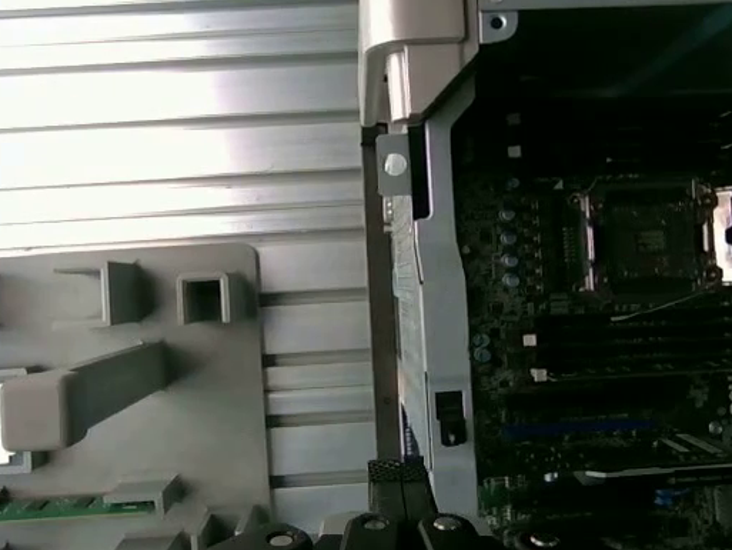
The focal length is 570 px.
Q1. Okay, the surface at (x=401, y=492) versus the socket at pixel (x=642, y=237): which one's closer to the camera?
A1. the surface at (x=401, y=492)

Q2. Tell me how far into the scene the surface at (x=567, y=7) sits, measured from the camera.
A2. 20.8 centimeters

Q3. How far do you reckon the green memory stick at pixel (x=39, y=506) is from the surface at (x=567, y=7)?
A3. 39.2 centimeters

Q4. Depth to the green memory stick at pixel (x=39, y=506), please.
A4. 34.7 centimeters

